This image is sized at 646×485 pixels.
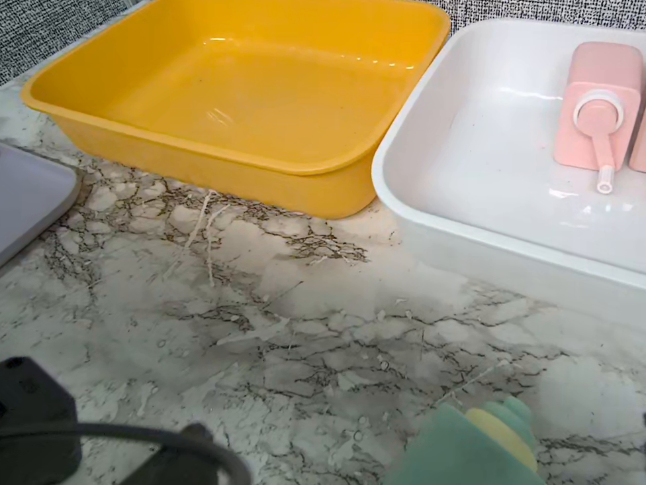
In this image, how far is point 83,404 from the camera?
336 millimetres

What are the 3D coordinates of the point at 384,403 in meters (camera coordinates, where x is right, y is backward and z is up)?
(0.039, -0.275, -0.089)

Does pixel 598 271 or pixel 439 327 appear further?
pixel 439 327

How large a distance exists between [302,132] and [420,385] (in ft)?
0.884

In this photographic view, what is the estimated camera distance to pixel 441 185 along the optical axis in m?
0.362

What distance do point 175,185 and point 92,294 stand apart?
0.373 feet

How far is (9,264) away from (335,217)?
275 mm

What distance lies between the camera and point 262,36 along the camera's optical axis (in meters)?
0.561

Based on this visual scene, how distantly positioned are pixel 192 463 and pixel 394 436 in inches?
7.24

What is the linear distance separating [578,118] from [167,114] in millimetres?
430

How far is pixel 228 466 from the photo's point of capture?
0.716 feet

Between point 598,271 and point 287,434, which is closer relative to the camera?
point 598,271

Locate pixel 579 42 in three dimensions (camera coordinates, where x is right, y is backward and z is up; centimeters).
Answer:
(22.8, -34.4, 16.7)

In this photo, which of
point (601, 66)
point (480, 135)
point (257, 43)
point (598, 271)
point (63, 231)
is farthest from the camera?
point (257, 43)

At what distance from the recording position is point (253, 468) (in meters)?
0.277

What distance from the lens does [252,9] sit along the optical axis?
54.3 cm

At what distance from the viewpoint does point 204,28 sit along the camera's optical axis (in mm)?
586

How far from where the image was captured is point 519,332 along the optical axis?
27.6 cm

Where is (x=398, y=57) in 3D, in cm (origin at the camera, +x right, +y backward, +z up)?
(8.3, -46.7, 18.9)

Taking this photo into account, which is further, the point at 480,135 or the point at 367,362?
the point at 480,135

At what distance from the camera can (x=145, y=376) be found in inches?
13.23

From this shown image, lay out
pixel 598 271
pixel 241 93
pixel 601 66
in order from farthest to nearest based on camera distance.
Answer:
pixel 241 93 > pixel 601 66 > pixel 598 271

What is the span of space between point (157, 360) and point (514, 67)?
37.0 centimetres
